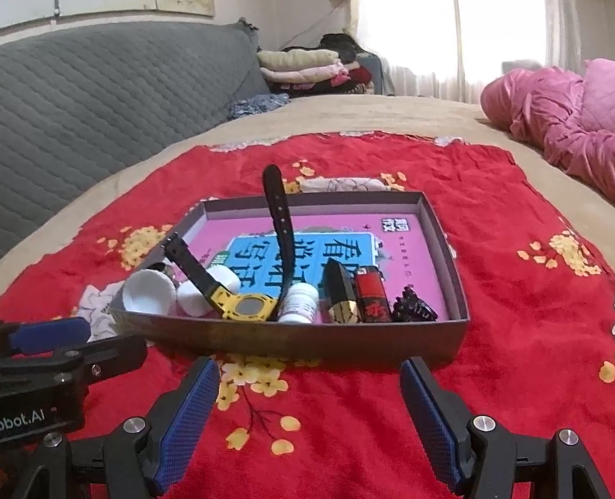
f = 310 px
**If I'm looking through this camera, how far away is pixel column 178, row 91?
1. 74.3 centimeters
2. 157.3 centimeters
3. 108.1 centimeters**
3

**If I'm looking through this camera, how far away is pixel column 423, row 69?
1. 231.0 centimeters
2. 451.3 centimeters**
1

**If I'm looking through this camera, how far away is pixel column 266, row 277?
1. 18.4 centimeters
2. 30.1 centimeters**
2

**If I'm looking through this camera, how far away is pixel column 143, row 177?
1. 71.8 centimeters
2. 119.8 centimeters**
1

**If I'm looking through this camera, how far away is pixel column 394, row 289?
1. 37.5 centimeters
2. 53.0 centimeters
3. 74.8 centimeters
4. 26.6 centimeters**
4

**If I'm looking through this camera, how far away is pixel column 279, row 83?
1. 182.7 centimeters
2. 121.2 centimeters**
1

